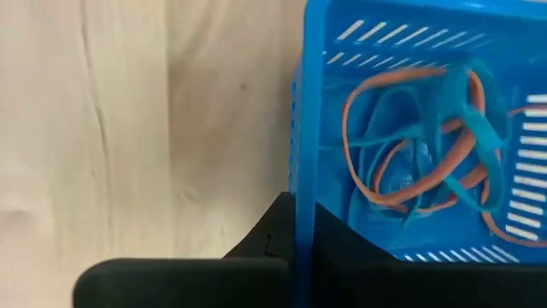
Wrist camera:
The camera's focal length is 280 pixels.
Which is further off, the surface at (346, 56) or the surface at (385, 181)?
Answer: the surface at (385, 181)
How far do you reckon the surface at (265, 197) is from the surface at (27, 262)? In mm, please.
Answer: 107 mm
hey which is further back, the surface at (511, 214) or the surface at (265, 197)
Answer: the surface at (511, 214)
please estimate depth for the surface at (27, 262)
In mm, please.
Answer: 118 mm
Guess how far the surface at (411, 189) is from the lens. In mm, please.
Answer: 132 mm
